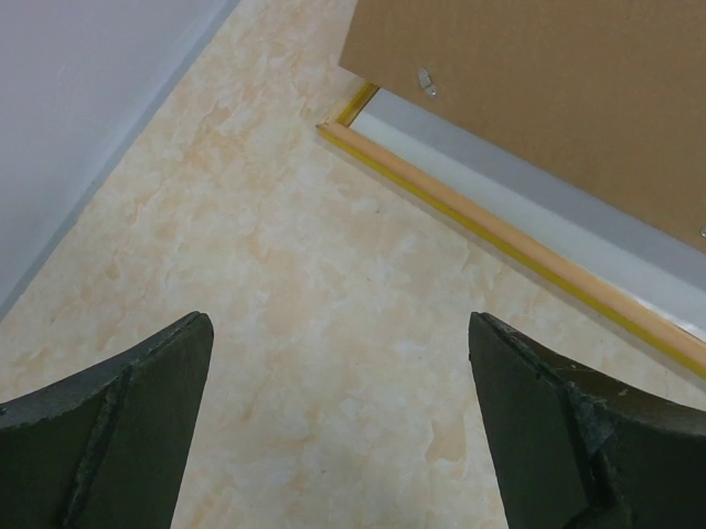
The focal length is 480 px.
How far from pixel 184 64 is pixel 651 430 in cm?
60.4

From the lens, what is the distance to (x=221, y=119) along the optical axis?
514mm

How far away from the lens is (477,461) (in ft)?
1.149

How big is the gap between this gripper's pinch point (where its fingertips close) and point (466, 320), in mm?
253

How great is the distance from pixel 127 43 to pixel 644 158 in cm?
50.9

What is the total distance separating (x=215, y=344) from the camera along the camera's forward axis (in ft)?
1.427

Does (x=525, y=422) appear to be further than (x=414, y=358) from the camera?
No

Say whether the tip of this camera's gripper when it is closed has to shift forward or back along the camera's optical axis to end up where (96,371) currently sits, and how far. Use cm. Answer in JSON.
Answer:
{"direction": "back", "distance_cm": 5.3}

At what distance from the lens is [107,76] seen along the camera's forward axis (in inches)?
20.15

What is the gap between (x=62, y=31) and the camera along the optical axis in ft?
1.491

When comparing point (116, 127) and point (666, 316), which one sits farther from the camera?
point (116, 127)

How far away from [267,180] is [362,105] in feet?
0.388

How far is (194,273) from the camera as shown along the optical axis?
18.28 inches

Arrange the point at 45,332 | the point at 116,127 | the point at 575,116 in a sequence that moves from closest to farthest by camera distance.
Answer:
the point at 575,116 < the point at 45,332 < the point at 116,127

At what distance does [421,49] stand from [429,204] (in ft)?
0.417

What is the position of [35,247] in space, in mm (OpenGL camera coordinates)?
(-363, 20, -530)

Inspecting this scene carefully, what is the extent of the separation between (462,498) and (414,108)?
337 mm

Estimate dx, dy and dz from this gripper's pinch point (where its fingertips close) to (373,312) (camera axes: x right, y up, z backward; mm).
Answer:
(21, -21, -256)

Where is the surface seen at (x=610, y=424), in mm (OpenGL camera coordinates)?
(39, -24, -72)

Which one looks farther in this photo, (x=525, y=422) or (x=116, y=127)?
(x=116, y=127)

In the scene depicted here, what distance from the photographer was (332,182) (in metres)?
0.453

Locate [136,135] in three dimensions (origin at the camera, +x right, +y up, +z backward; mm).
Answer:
(-251, 150, -542)

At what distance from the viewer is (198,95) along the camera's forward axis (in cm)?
53.5

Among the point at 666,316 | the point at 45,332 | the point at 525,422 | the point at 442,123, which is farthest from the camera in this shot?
the point at 45,332

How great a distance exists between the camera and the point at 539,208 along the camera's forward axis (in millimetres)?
394

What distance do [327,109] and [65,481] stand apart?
452 millimetres

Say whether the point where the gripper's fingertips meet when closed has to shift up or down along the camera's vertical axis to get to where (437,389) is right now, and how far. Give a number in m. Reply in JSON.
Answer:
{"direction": "down", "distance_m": 0.078}
